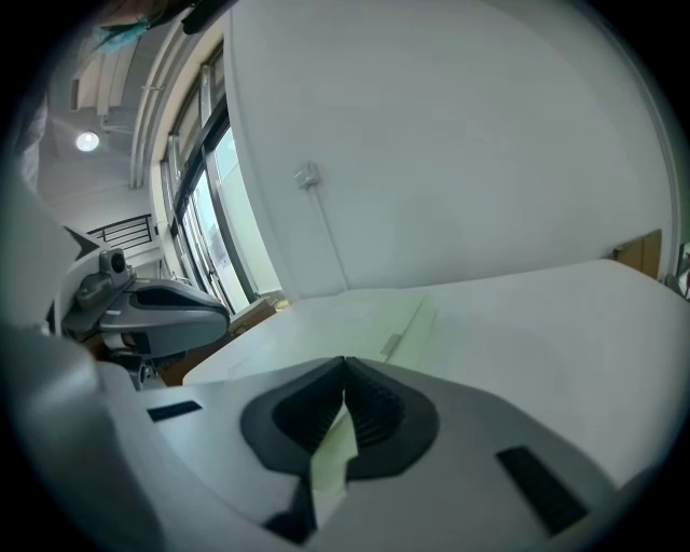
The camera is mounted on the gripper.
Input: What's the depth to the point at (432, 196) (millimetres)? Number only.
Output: 423
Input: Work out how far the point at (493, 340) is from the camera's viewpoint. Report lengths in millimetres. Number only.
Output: 186
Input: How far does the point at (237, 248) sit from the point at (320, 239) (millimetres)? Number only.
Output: 1300
